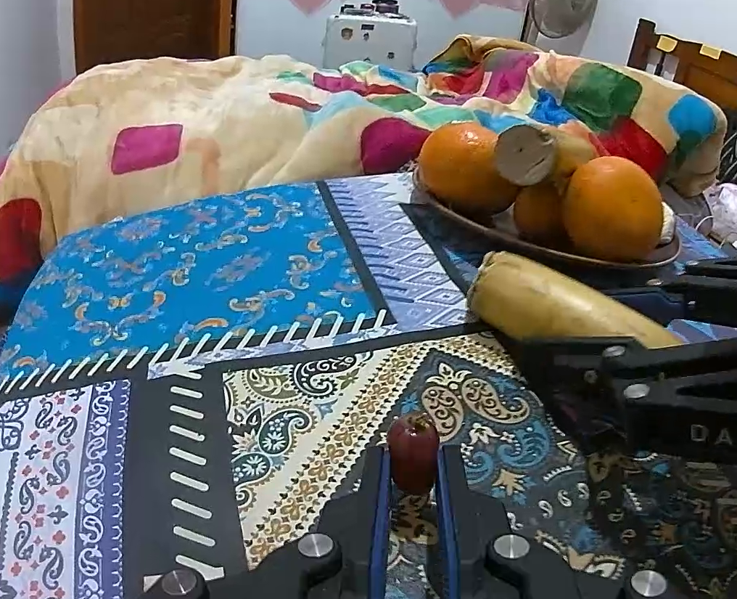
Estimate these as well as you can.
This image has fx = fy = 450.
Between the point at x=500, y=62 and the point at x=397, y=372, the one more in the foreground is the point at x=397, y=372.
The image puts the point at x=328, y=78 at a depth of 932 mm.
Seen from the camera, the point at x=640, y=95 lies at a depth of 615 mm.
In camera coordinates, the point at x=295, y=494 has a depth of 128 mm.
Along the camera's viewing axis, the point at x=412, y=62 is 1621 mm out.
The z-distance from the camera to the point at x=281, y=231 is 268 mm.
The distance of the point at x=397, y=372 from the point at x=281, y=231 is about 134 mm.
